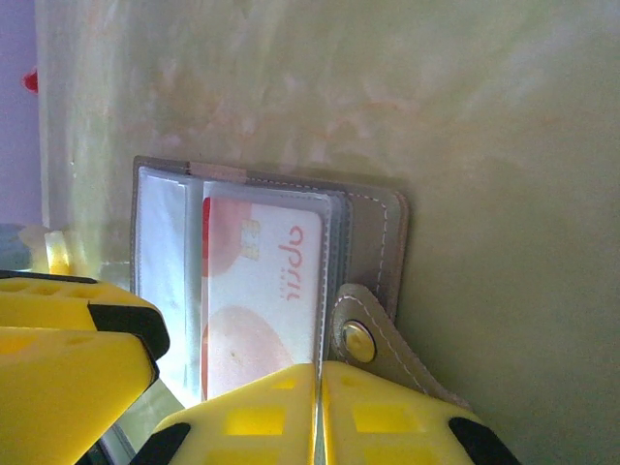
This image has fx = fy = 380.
Range to the spot at (432,170)? -> ~3.1 inches.
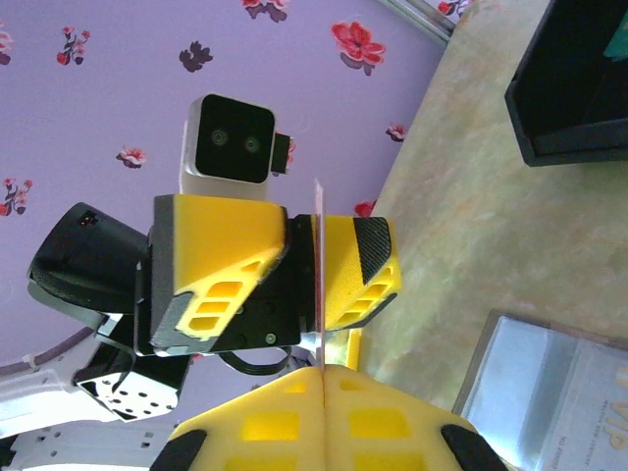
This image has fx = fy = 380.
Range to the spot at (294,225)? -> ~8.2 inches.
